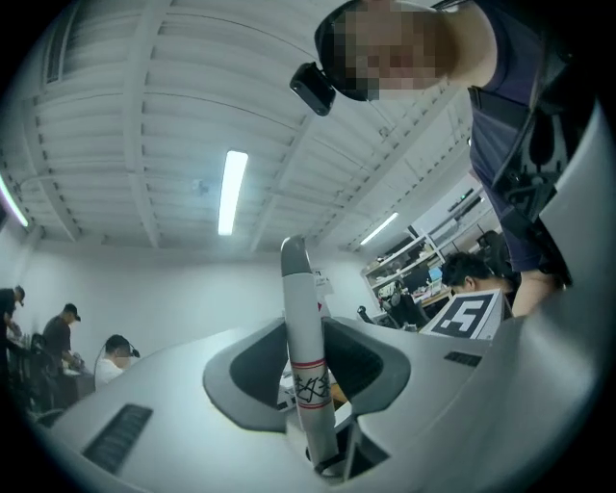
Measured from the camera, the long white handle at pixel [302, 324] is 3.4 in away.
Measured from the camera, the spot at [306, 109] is 48.2 in away.
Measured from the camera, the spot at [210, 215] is 78.5 in away.
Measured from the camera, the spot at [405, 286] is 109.7 in away.
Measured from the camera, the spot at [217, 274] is 84.9 in away.
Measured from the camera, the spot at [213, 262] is 88.3 in away.
